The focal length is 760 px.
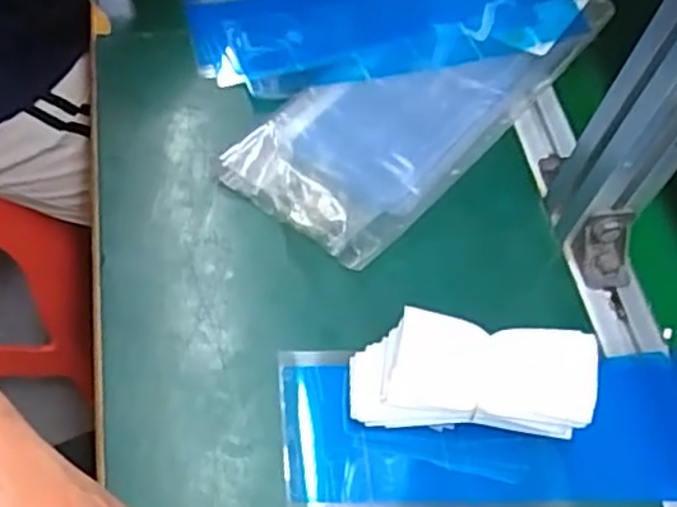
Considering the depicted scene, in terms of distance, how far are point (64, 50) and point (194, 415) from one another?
17.14 inches

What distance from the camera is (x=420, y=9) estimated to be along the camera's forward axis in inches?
24.14

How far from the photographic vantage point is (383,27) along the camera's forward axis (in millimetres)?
604

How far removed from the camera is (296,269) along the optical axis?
477 millimetres

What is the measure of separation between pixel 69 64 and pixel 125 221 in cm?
29.9

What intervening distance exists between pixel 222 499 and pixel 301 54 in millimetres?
337

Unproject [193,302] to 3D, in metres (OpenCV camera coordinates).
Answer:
(-0.087, 0.030, 0.447)

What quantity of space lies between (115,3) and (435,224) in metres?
0.31

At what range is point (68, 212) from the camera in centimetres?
79.3

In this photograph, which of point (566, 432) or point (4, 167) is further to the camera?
point (4, 167)

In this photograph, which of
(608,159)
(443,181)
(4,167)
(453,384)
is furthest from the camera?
(4,167)

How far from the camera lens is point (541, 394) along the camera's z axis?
396 mm

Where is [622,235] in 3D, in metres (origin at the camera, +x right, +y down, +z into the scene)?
(0.172, -0.009, 0.505)

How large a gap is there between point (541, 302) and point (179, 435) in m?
0.25

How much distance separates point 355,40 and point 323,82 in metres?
0.05

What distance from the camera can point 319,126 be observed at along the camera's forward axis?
0.54 m

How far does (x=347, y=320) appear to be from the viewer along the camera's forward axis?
1.492ft

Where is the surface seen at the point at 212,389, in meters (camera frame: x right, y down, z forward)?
(-0.071, 0.077, 0.417)

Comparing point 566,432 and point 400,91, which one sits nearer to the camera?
point 566,432

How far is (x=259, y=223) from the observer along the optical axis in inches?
19.35

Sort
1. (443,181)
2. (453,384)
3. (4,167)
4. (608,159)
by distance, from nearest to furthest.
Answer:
(453,384)
(608,159)
(443,181)
(4,167)

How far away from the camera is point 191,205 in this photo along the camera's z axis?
1.607 ft

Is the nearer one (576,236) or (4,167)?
(576,236)
